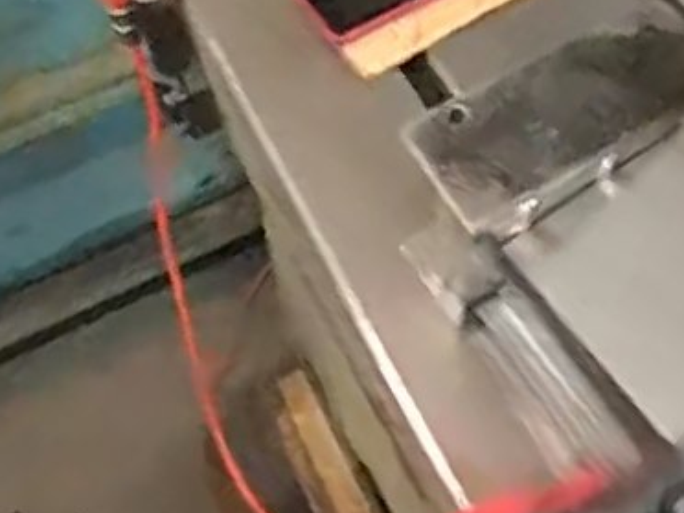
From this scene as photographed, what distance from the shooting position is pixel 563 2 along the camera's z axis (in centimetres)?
75.3

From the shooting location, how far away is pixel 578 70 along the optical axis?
0.569 metres

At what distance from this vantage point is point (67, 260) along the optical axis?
1.596 metres

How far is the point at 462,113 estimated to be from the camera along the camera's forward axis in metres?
0.551

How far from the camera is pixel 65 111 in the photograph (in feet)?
4.235

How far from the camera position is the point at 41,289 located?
162.0 centimetres

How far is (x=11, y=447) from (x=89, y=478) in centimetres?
13.4

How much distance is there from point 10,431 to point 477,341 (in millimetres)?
1330

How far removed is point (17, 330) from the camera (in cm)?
166.3

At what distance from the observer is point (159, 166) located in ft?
5.087

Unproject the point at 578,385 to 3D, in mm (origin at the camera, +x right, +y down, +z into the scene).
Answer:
(121, 65, 550)

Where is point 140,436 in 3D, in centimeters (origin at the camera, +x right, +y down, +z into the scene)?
(-32.4, 29.0, 177.8)

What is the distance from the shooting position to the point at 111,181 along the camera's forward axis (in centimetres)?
147.5

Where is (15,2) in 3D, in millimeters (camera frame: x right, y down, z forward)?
(-343, -268, 1134)

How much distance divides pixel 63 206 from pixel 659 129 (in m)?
1.068
